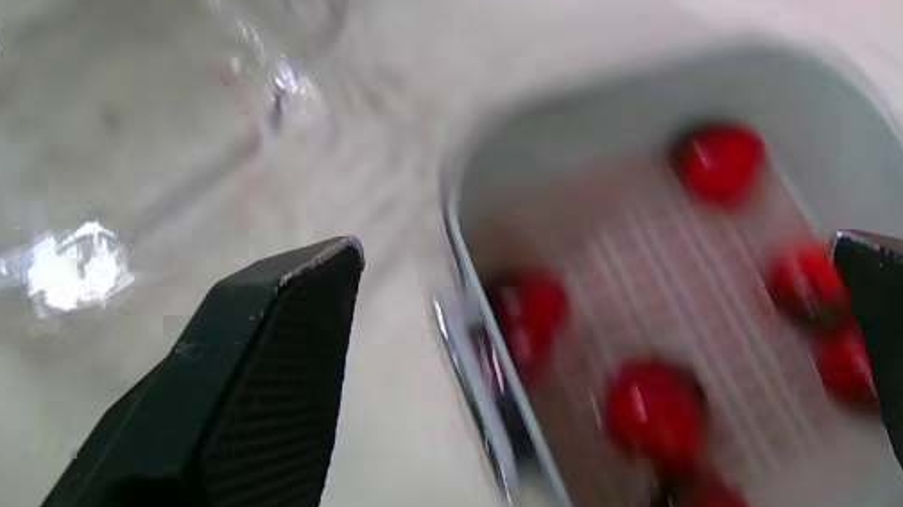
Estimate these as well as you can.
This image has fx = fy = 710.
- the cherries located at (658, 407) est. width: 1.3 inches
